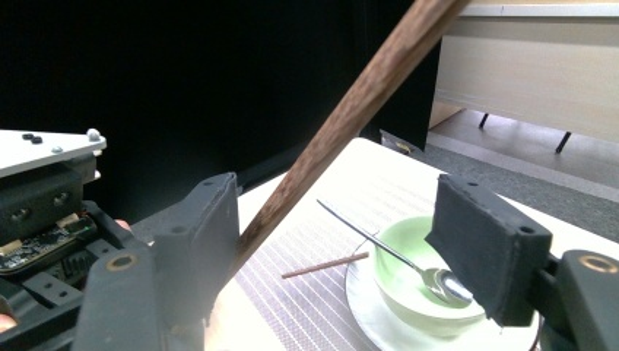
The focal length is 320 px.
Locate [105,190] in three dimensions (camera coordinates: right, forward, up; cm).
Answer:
(-74.4, 115.4, -6.1)

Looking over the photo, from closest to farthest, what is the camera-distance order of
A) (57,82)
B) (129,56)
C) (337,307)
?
1. (337,307)
2. (57,82)
3. (129,56)

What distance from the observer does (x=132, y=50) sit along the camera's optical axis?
1022 mm

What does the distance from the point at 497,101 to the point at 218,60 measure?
1.257 m

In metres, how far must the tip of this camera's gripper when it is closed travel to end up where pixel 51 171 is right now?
0.146

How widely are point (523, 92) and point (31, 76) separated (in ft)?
5.838

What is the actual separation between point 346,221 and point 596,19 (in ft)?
4.361

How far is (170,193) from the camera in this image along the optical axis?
1324 millimetres

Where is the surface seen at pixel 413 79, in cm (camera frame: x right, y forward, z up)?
(45.6, 137.5, 41.0)

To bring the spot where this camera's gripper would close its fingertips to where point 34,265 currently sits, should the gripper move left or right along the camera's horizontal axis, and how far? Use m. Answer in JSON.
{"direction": "left", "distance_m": 0.146}

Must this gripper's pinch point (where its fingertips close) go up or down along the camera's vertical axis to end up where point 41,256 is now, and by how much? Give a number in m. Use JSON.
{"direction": "down", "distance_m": 0.036}

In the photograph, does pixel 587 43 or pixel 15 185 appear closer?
pixel 15 185

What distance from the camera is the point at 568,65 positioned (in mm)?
1187

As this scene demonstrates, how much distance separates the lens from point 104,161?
1109 millimetres

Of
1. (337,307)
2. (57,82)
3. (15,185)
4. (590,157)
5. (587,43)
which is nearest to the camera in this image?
(15,185)

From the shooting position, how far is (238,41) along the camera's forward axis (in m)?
1.238

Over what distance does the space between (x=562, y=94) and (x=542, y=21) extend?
0.966ft

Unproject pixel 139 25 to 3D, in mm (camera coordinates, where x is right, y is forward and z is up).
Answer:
(-543, 1007, 475)

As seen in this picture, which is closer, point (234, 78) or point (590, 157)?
point (234, 78)

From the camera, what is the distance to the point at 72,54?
0.929 meters

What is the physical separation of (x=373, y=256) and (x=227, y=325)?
18.2 cm

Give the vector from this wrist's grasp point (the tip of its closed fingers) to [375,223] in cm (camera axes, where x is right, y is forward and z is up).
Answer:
(8.5, 33.4, -6.2)

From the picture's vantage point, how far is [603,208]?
1.241m

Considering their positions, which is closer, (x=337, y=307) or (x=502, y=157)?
(x=337, y=307)

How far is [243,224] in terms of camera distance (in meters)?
0.487

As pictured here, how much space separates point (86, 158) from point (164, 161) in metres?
1.166

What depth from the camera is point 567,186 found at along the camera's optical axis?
1.377 metres
